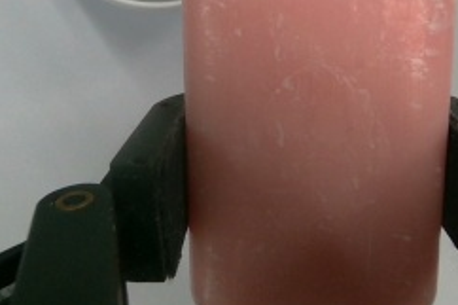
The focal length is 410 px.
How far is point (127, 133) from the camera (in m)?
0.17
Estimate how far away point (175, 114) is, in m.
0.08
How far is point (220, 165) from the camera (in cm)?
7.8
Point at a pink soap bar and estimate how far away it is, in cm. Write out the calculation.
Pixel: (318, 27)
Edge pixels: (188, 138), (445, 138)
Apparent span = 445 − 188 = 257 px
Real span ≈ 4.9 cm
Depth = focal length × real span ÷ apparent span = 410 × 4.9 ÷ 257 = 7.8 cm
